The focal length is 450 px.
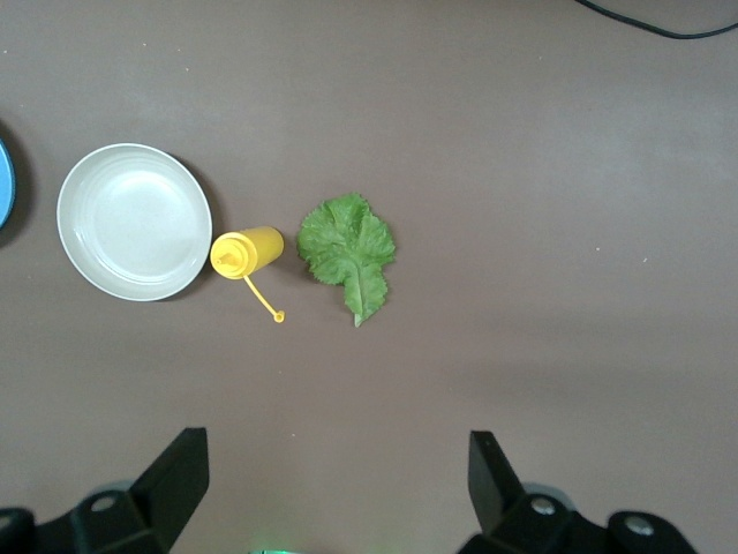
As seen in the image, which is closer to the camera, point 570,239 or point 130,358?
point 570,239

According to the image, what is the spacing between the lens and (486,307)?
0.596 meters

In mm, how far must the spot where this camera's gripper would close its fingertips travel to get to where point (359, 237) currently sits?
419

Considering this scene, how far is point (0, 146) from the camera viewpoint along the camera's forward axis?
549 mm

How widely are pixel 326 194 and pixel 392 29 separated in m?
0.213

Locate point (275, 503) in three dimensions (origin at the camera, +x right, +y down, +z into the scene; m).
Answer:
(-0.143, 0.332, 0.655)

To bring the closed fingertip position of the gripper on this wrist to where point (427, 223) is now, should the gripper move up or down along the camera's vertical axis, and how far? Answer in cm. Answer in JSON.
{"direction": "up", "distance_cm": 13.2}

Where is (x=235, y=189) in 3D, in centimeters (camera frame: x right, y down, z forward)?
(-17.6, -11.5, 57.5)

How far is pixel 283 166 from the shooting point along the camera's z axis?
1.865 feet

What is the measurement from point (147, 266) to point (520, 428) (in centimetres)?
55.7

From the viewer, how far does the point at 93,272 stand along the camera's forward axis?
579mm

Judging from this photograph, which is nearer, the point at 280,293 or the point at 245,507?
the point at 280,293

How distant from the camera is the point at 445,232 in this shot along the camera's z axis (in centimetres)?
57.9

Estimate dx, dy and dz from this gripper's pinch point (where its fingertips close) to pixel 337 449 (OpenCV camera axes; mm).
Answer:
(-39, 184, 473)

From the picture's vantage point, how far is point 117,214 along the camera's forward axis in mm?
577

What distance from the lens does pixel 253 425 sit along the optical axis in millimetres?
633

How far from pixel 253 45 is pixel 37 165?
0.322 m

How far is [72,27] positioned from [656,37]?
71.1 centimetres

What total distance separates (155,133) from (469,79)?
401 millimetres

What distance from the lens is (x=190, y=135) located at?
0.563m

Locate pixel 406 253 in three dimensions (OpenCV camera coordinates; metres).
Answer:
(0.045, -0.033, 0.586)

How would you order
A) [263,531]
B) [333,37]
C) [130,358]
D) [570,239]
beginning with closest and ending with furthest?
[333,37] → [570,239] → [130,358] → [263,531]

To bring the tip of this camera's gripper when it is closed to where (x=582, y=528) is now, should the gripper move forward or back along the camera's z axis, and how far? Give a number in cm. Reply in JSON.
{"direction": "back", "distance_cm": 6.1}

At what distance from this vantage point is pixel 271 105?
55.5cm

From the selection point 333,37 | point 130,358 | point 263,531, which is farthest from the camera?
point 263,531

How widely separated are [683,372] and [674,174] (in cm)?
26.8
